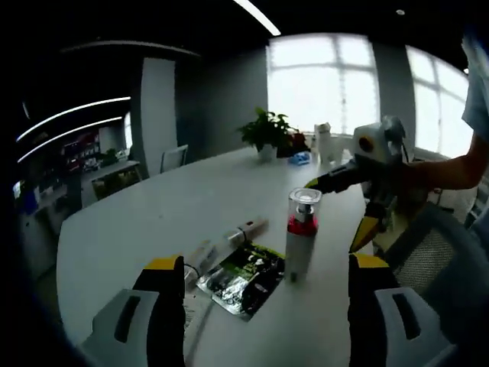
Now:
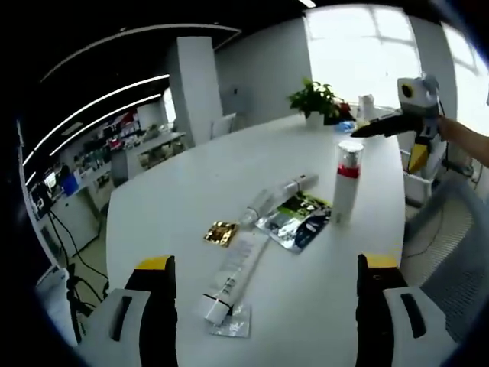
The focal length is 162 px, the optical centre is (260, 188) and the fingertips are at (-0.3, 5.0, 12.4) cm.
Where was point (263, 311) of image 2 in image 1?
out of view
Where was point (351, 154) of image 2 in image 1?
[306, 205]
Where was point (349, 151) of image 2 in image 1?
[303, 203]
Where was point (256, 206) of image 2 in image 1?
[195, 262]
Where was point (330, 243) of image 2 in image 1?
[285, 304]
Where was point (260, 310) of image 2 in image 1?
out of view
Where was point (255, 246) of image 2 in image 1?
[197, 312]
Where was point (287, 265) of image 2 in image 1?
[235, 334]
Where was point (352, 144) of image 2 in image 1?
[306, 195]
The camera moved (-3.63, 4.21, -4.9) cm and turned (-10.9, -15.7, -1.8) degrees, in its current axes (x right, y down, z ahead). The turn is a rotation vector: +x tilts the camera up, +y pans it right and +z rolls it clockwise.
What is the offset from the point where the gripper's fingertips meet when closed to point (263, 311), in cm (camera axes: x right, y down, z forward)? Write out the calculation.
Match in image 1: out of view, so can't triangulate
Depth ~ 18.0 cm
Right of the camera ~ 0.3 cm
Down from the camera ~ 17.4 cm
From the fingertips = (right, down, depth) - fingertips = (0.3, 17.4, 18.0) - (-0.3, 5.0, 12.4) = (0.6, 12.4, 5.6) cm
If I closed now, would that point be between the fingertips? no
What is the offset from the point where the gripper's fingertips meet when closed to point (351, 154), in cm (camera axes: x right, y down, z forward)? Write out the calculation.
Match in image 1: (306, 205)
Lens distortion: too large to triangulate
Depth ~ 21.0 cm
Right of the camera ~ 13.5 cm
Down from the camera ~ -5.0 cm
From the fingertips = (right, down, depth) - fingertips = (13.5, -5.0, 21.0) - (-0.3, 5.0, 12.4) = (13.8, -10.0, 8.6) cm
If I closed now, would that point be between the fingertips? no
